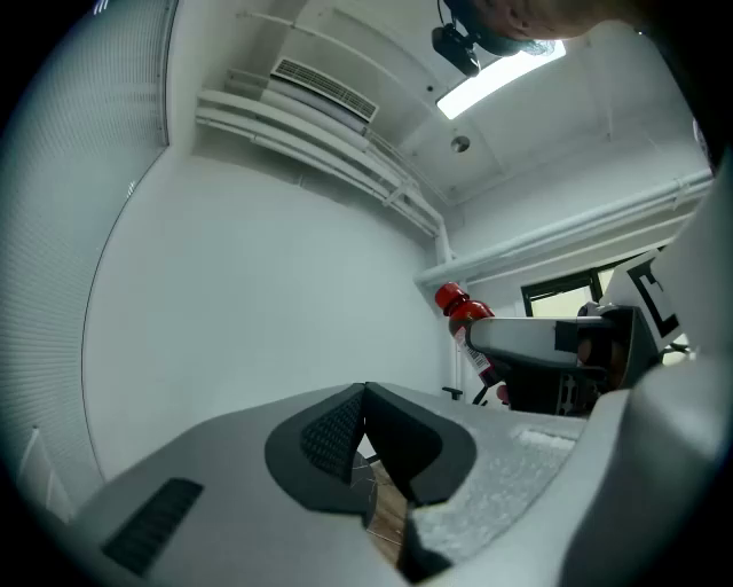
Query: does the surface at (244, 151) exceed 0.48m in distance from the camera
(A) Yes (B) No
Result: A
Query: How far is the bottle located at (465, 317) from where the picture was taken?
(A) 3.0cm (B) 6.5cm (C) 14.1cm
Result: C
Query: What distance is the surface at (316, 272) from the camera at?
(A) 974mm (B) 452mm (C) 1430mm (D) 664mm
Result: C
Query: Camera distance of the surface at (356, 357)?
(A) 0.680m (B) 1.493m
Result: B
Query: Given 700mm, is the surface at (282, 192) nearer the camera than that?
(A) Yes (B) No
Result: B
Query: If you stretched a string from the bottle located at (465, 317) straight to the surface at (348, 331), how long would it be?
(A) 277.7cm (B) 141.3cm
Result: B
